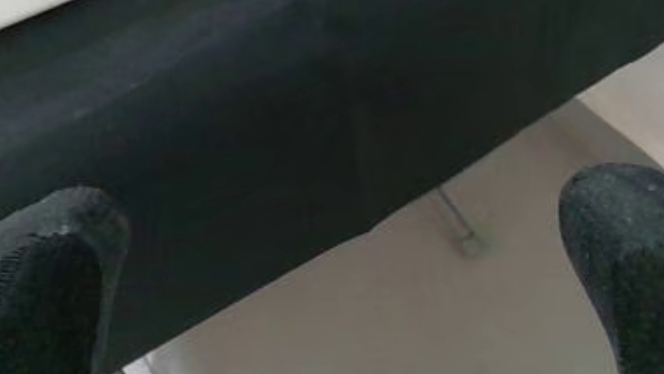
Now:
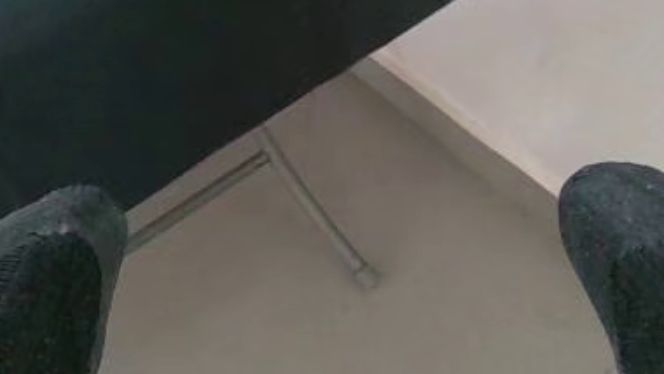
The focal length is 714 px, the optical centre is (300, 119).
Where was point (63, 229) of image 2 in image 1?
on the gripper
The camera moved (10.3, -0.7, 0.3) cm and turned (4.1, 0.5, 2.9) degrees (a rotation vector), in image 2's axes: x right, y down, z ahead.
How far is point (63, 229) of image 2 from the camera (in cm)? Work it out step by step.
Match in image 1: it moves with the camera, so can't triangulate
Estimated depth ≈ 8.2 cm
